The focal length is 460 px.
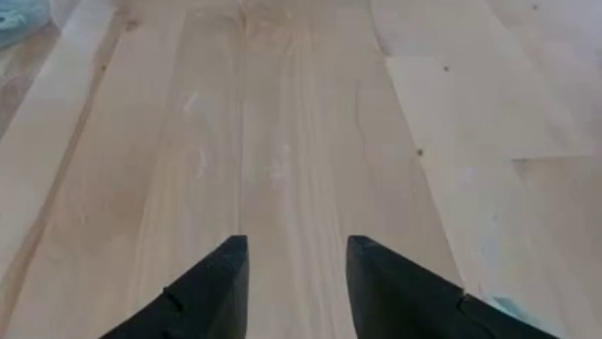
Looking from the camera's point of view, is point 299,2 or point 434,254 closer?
point 434,254

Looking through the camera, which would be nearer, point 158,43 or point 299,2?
point 158,43

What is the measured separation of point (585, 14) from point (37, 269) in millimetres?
401

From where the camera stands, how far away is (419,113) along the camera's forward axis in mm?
276

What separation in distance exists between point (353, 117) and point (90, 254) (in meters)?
0.160

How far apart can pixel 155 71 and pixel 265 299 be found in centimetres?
18.2

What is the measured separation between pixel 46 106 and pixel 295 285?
196 mm

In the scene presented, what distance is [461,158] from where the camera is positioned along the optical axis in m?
0.251

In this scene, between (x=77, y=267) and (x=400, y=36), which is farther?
(x=400, y=36)

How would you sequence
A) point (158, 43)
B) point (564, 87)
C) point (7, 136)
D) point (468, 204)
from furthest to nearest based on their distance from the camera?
1. point (158, 43)
2. point (564, 87)
3. point (7, 136)
4. point (468, 204)

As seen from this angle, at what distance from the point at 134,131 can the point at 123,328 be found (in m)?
0.215

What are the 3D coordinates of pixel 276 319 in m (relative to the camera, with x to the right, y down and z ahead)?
(-0.010, 0.060, 0.183)

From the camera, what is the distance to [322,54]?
319 mm

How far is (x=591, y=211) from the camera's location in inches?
9.03

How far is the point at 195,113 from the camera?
0.271 meters

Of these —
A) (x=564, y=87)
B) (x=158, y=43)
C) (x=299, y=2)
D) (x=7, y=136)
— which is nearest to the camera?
(x=7, y=136)

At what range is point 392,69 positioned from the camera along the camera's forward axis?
308 mm

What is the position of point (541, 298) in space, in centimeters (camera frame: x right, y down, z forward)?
(9.6, 5.2, 19.6)

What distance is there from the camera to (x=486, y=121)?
27.3cm

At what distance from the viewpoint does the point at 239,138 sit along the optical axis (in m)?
0.256

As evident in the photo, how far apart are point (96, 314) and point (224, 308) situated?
138 millimetres

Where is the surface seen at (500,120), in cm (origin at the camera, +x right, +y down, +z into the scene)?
(11.2, -2.8, 27.4)

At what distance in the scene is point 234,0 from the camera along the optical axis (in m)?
0.373
